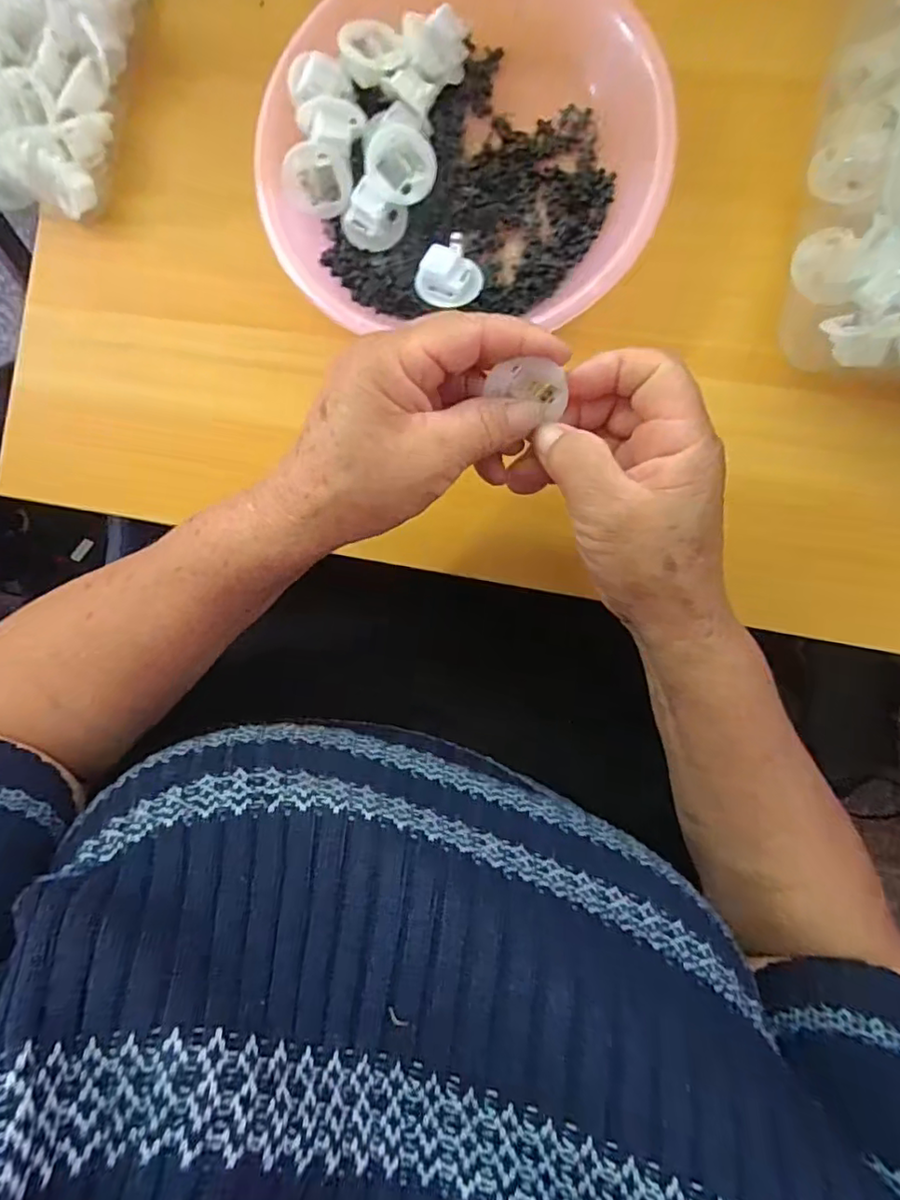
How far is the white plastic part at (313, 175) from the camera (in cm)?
29.7
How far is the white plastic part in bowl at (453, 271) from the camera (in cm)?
29.6
